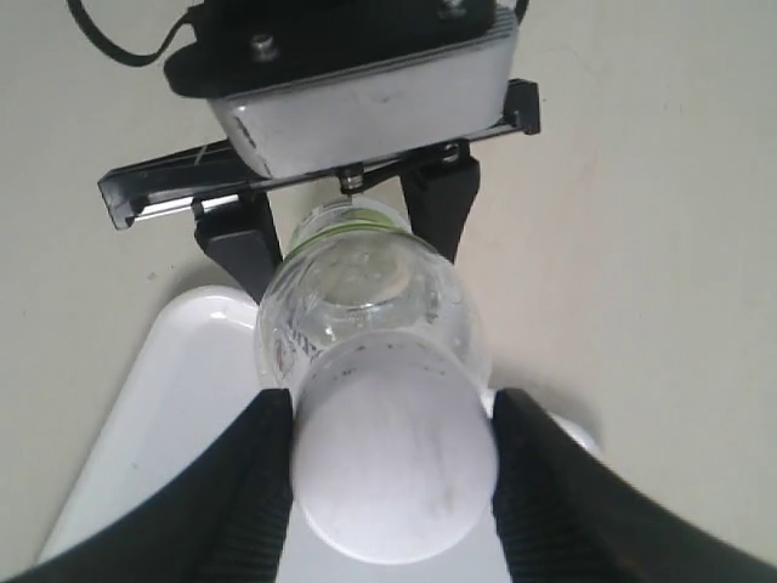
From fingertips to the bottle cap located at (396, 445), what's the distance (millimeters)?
about 25 mm
